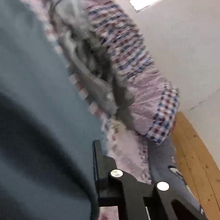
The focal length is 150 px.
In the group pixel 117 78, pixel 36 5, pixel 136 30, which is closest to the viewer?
pixel 36 5

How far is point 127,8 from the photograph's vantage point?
1187mm

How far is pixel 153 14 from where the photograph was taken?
1.194 m

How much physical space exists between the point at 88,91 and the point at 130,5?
1219 mm

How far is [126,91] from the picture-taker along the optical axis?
57.5 centimetres

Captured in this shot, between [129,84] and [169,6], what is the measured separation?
1.011 metres

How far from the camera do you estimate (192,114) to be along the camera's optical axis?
1.462 metres

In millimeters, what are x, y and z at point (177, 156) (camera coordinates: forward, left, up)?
(1060, -542, -365)

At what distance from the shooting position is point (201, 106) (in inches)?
57.64

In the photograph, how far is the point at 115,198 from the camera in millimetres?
67

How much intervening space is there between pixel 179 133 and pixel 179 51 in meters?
0.795

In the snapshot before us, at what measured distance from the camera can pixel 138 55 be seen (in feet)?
3.384

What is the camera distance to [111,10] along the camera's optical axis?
857 mm

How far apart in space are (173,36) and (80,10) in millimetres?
1000

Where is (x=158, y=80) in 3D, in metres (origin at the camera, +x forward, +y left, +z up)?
(1.014, -0.349, 0.206)

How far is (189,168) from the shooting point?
2.970 ft

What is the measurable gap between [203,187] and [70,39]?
105.6 centimetres

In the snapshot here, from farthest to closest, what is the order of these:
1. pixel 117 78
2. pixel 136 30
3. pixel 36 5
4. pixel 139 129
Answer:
pixel 136 30, pixel 139 129, pixel 117 78, pixel 36 5

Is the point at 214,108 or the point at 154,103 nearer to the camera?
the point at 154,103

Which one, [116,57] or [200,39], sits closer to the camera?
[116,57]

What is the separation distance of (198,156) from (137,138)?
56.7 centimetres

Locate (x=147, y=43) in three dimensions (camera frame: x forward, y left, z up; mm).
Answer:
(1321, -377, 628)

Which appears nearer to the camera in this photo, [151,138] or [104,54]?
[104,54]
